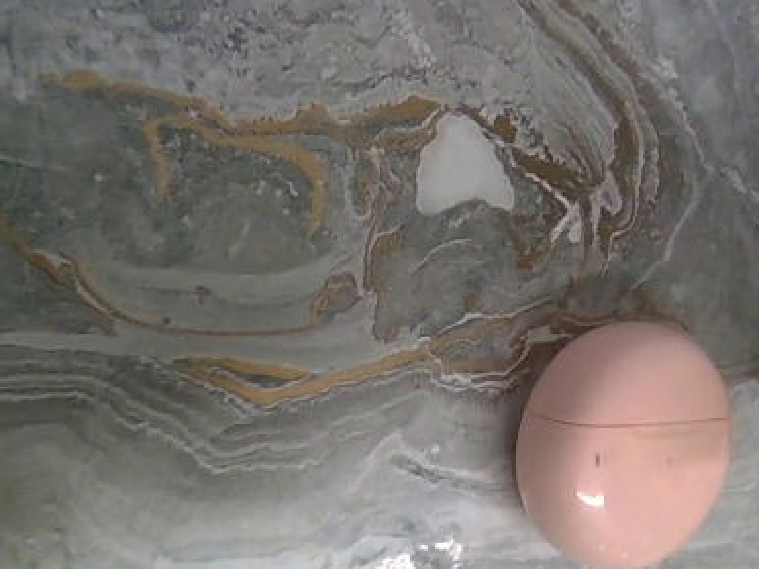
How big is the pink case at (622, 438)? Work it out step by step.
True span ≈ 4.7 cm
Opposite edges: (622, 322), (622, 568)
Span in the image = 568 − 322 = 246 px
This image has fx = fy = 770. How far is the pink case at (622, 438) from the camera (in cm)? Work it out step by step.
Depth = focal length × true span ÷ span in the image = 770 × 4.7 ÷ 246 = 14.7 cm
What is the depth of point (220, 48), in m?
0.115
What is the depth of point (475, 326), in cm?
14.6
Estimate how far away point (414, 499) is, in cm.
14.3
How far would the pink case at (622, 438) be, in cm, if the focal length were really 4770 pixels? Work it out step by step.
Depth = focal length × true span ÷ span in the image = 4770 × 4.7 ÷ 246 = 91.1 cm
